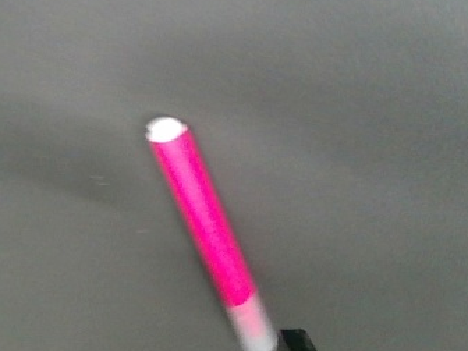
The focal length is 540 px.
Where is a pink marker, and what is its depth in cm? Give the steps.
Position in the image: (172, 139)
Edge pixels: (196, 244), (230, 229)
Apparent size = √((230 - 196)² + (244 - 229)²) = 37 px
Real size ≈ 1.7 cm
Depth = focal length · real size / apparent size = 540 · 1.7 / 37 = 24.8 cm
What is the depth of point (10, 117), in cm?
24.9
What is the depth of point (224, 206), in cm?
25.3
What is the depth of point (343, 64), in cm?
21.8
